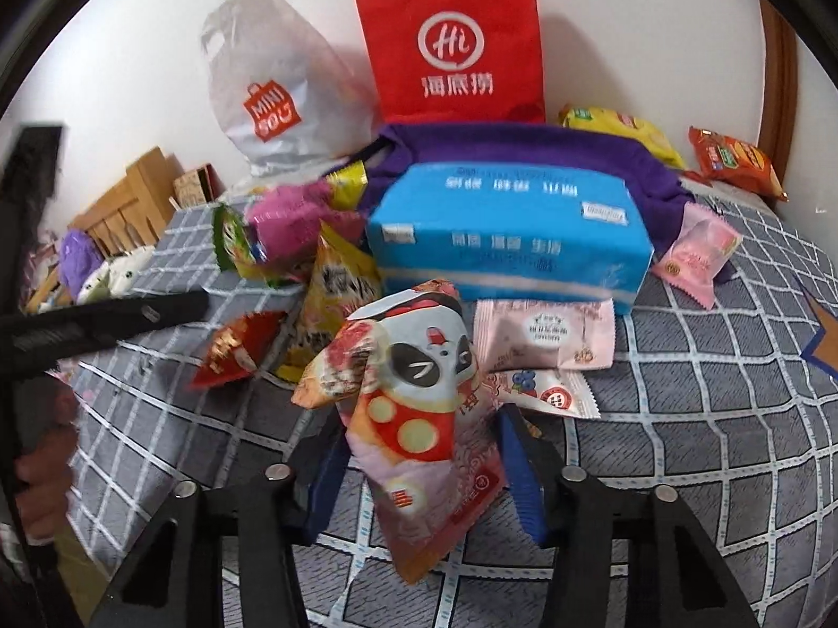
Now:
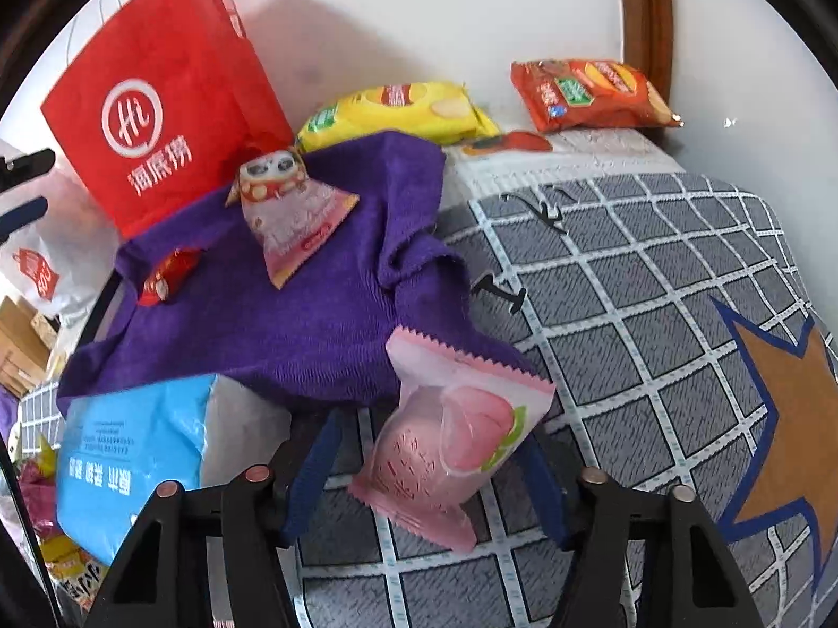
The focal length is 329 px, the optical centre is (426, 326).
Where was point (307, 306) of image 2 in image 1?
hidden
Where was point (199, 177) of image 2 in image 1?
[488, 108]
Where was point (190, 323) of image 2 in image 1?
hidden
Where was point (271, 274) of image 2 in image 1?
hidden
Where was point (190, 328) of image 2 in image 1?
hidden
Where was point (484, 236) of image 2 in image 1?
hidden
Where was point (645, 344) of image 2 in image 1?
[762, 271]
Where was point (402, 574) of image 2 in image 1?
[684, 313]
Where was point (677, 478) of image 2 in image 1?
[783, 320]
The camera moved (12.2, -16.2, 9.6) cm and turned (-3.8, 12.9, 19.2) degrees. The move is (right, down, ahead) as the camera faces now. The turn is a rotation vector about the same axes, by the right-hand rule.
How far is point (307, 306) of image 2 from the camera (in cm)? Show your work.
Same point in image 1: hidden, so can't triangulate
Depth ~ 17.3 cm
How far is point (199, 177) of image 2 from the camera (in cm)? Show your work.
Same point in image 1: (488, 108)
Lens distortion: too large to triangulate
Depth ~ 23.4 cm
